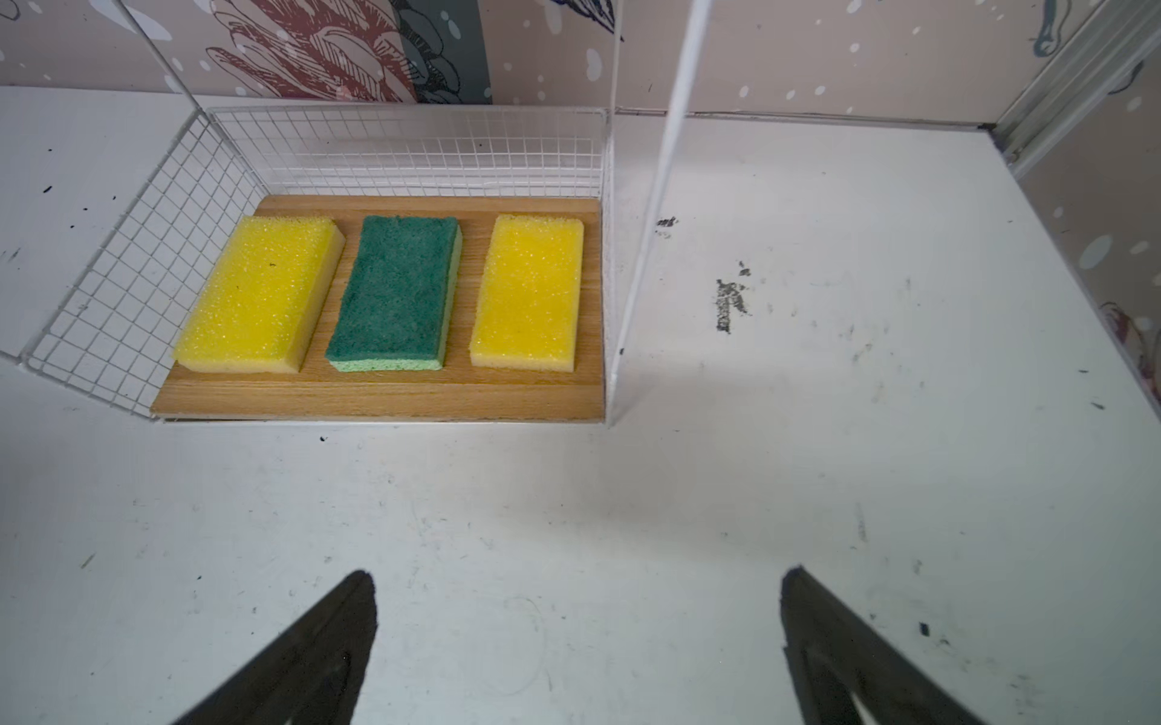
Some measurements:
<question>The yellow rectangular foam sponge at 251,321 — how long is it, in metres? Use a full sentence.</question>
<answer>From one end to the other, the yellow rectangular foam sponge at 251,321 is roughly 0.118 m.</answer>
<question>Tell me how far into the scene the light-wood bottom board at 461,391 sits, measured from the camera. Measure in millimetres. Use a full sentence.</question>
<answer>The camera is separated from the light-wood bottom board at 461,391 by 269 mm.</answer>
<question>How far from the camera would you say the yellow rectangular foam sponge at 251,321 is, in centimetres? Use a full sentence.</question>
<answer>In this image, the depth of the yellow rectangular foam sponge at 251,321 is roughly 27.1 cm.</answer>
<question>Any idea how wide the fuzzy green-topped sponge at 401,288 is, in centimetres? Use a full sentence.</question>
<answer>From the image, the width of the fuzzy green-topped sponge at 401,288 is estimated at 7.3 cm.</answer>
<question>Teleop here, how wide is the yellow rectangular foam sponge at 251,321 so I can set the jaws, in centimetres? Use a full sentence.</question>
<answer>The span of the yellow rectangular foam sponge at 251,321 from edge to edge is 7.9 cm.</answer>
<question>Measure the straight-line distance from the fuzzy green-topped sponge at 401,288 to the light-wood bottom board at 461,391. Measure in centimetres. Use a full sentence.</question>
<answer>Measured point to point, the fuzzy green-topped sponge at 401,288 and the light-wood bottom board at 461,391 are 8.1 cm apart.</answer>
